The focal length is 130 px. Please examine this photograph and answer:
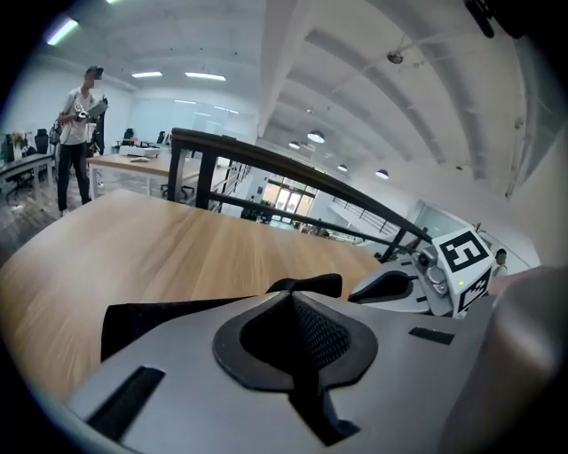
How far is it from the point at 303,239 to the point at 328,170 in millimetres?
7361

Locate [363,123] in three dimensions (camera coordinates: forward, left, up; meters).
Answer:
(3.525, -2.552, 3.410)

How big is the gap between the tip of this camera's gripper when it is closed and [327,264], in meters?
0.33

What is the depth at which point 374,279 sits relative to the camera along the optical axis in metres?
0.17

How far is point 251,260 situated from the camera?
0.30m

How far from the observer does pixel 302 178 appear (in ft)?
1.75

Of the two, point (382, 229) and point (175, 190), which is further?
point (382, 229)

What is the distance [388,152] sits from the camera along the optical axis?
4.32 m

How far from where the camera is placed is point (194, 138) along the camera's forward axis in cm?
37.6

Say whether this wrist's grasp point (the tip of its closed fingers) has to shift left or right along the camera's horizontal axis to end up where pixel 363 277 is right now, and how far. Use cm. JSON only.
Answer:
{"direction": "right", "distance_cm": 25.1}

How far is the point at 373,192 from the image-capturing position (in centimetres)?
561.8

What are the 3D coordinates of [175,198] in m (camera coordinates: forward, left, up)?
(0.484, 0.490, 0.118)

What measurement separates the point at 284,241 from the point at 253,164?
0.31 meters

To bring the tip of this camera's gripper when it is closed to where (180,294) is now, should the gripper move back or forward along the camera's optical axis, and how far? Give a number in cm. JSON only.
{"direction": "forward", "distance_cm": 5.2}

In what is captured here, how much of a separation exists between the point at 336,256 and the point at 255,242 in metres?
0.30

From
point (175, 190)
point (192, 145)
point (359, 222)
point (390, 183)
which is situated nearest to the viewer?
point (192, 145)

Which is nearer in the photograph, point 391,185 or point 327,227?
point 327,227

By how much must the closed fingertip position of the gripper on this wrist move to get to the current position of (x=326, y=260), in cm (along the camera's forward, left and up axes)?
(31.8, -12.0, -6.3)

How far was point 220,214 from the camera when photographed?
1.440ft

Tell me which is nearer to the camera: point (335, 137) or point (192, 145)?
point (192, 145)

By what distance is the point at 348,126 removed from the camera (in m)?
3.98

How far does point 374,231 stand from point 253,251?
6510 millimetres

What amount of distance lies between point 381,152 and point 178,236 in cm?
674.2

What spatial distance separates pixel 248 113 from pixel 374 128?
4.36 meters

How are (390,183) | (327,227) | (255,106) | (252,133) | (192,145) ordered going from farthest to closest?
(390,183), (252,133), (255,106), (327,227), (192,145)

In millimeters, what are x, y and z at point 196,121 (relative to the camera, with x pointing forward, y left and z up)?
(3225, 2934, 3348)

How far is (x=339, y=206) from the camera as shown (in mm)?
7082
